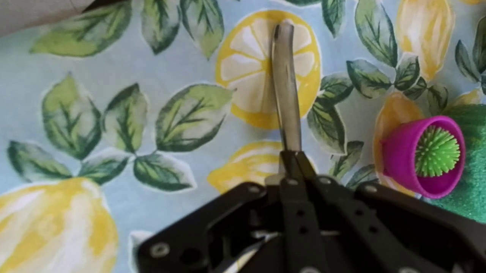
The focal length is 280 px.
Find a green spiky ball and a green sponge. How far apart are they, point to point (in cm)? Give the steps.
Green spiky ball: pixel (437, 152), depth ≈ 20.0 cm
Green sponge: pixel (464, 202), depth ≈ 21.8 cm
Gap in the image plane ≈ 5.2 cm
Depth gap = 21.8 - 20.0 = 1.8 cm
Straight-line distance = √(gap in the image plane² + depth gap²) = √(5.2² + 1.8²) = 5.5 cm
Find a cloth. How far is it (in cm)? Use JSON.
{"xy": [139, 124], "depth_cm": 15.3}
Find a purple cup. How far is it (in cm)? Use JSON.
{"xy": [434, 188], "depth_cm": 20.7}
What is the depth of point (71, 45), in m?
0.139
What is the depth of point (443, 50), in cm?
24.3
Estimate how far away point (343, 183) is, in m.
0.212
